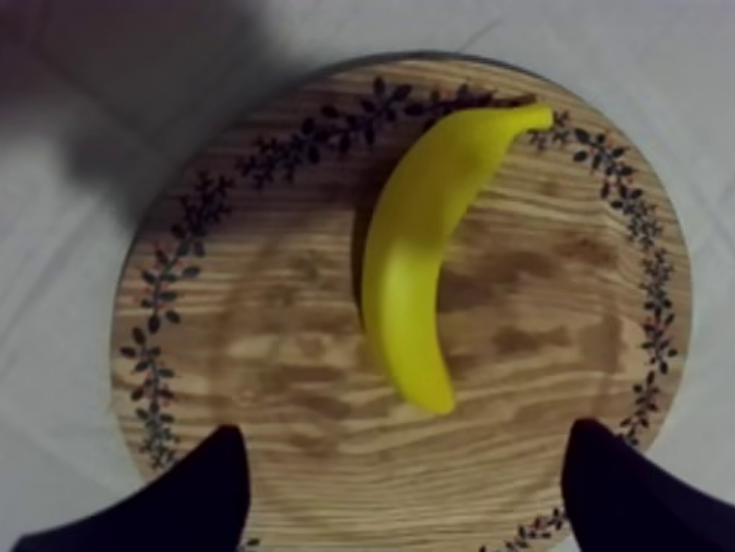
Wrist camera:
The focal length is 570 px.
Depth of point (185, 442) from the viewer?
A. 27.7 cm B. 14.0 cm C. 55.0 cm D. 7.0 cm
A
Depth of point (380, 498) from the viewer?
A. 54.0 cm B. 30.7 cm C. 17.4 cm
B
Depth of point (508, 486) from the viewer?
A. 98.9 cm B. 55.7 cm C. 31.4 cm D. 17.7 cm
C
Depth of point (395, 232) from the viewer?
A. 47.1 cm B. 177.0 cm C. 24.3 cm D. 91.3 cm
C
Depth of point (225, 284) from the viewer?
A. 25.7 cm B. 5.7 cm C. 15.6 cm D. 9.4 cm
A
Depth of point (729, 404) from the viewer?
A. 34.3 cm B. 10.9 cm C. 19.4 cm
A
